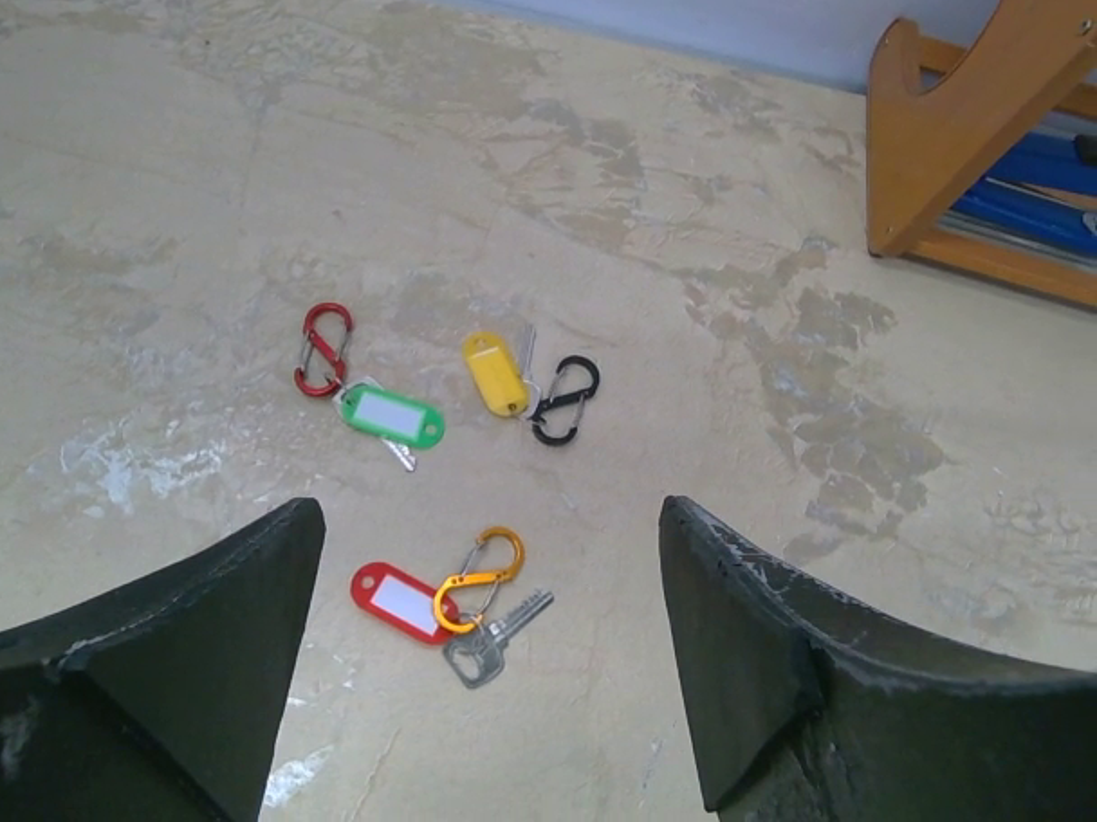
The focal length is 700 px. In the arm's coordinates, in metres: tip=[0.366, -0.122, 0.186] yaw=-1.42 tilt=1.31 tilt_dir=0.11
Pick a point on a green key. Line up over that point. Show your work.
Green key: at (377, 411)
Going straight down, the gripper lands at: (450, 635)
Offset right in the picture ≈ -0.039 m
Offset up in the picture ≈ 0.099 m
Picture right, in the arm's axes = (cos(yaw), sin(yaw)) = (cos(-1.42), sin(-1.42)) = (0.150, -0.989)
Picture up, in the arm's axes = (-sin(yaw), cos(yaw)) = (0.989, 0.150)
Move = offset right × picture right + offset up × picture up = -0.039 × (0.150, -0.989) + 0.099 × (0.989, 0.150) = (0.092, 0.053) m
Target = tip + move = (0.366, -0.122) + (0.092, 0.053) = (0.458, -0.069) m
Length of the move = √(0.092² + 0.053²) = 0.106 m
Lined up to begin with (within 0.02 m)? 0.106 ≥ 0.02, so no
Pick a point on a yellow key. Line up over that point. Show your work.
Yellow key: at (493, 366)
Going straight down, the gripper lands at: (450, 635)
Offset right in the picture ≈ 0.015 m
Offset up in the picture ≈ 0.126 m
Picture right, in the arm's axes = (cos(yaw), sin(yaw)) = (cos(-1.42), sin(-1.42)) = (0.150, -0.989)
Picture up, in the arm's axes = (-sin(yaw), cos(yaw)) = (0.989, 0.150)
Move = offset right × picture right + offset up × picture up = 0.015 × (0.150, -0.989) + 0.126 × (0.989, 0.150) = (0.127, 0.004) m
Target = tip + move = (0.366, -0.122) + (0.127, 0.004) = (0.493, -0.118) m
Length of the move = √(0.127² + 0.004²) = 0.127 m
Lined up to begin with (within 0.02 m)? 0.127 ≥ 0.02, so no
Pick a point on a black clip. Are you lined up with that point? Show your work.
Black clip: at (578, 397)
Going straight down, the gripper lands at: (450, 635)
Offset right in the picture ≈ 0.058 m
Offset up in the picture ≈ 0.114 m
Picture right, in the arm's axes = (cos(yaw), sin(yaw)) = (cos(-1.42), sin(-1.42)) = (0.150, -0.989)
Picture up, in the arm's axes = (-sin(yaw), cos(yaw)) = (0.989, 0.150)
Move = offset right × picture right + offset up × picture up = 0.058 × (0.150, -0.989) + 0.114 × (0.989, 0.150) = (0.121, -0.040) m
Target = tip + move = (0.366, -0.122) + (0.121, -0.040) = (0.487, -0.162) m
Length of the move = √(0.121² + (-0.040)²) = 0.127 m
Lined up (within 0.02 m)? 0.127 ≥ 0.02, so no
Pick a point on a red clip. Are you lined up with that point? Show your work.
Red clip: at (313, 343)
Going straight down, the gripper lands at: (450, 635)
Offset right in the picture ≈ -0.073 m
Offset up in the picture ≈ 0.133 m
Picture right, in the arm's axes = (cos(yaw), sin(yaw)) = (cos(-1.42), sin(-1.42)) = (0.150, -0.989)
Picture up, in the arm's axes = (-sin(yaw), cos(yaw)) = (0.989, 0.150)
Move = offset right × picture right + offset up × picture up = -0.073 × (0.150, -0.989) + 0.133 × (0.989, 0.150) = (0.121, 0.092) m
Target = tip + move = (0.366, -0.122) + (0.121, 0.092) = (0.487, -0.030) m
Length of the move = √(0.121² + 0.092²) = 0.152 m
Lined up (within 0.02 m)? 0.152 ≥ 0.02, so no
